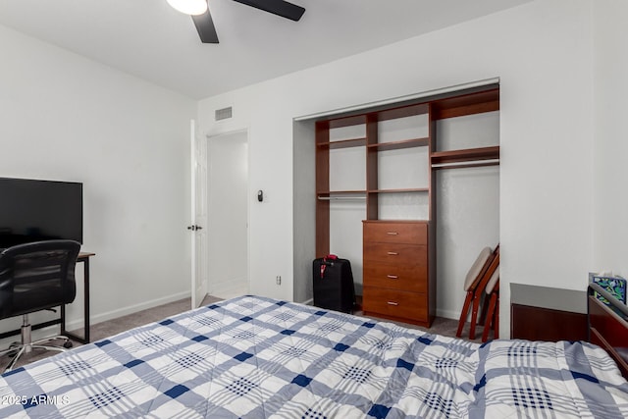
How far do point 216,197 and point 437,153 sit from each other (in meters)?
2.93

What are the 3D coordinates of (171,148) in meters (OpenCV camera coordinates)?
(-1.82, -0.77, 4.18)

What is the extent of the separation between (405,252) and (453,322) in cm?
88

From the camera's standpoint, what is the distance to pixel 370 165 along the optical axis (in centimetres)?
355

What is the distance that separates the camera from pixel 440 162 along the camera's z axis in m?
3.35

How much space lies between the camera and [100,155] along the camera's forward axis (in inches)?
136

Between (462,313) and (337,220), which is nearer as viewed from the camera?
(462,313)

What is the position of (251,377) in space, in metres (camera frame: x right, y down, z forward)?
(-0.23, 0.62, 1.21)

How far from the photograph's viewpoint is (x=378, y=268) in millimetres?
3344

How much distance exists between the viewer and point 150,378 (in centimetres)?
120

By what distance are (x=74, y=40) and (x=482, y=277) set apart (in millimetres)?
4209

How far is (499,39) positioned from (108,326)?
14.5ft

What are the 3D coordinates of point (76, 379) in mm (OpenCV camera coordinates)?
(-861, 614, 1188)

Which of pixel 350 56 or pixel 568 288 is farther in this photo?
pixel 350 56

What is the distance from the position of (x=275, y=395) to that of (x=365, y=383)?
332mm

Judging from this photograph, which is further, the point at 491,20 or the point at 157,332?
the point at 491,20

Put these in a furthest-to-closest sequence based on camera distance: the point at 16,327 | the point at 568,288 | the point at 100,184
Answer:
the point at 100,184
the point at 16,327
the point at 568,288

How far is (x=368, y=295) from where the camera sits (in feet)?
11.2

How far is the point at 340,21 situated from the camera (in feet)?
8.79

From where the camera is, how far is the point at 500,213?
255 centimetres

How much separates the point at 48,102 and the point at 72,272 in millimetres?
1638

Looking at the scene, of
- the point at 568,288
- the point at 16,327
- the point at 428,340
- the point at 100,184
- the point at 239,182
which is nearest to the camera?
the point at 428,340

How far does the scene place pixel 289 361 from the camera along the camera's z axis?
133 centimetres
